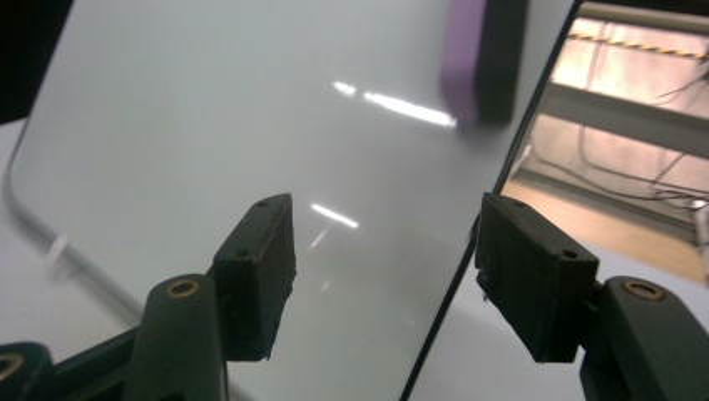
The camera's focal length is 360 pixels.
How far off is the eraser at pixel (484, 57) from whoever took this picture? No need to be exact. Say it as you would aloud.
=> seven inches
How far off is pixel (101, 111) from whoever took this picture? No need to be exact. Say it as you would aloud.
=> eleven inches
How far off is pixel (201, 76) from whoever took this picture? No need to be exact. Say it as you would aloud.
=> ten inches
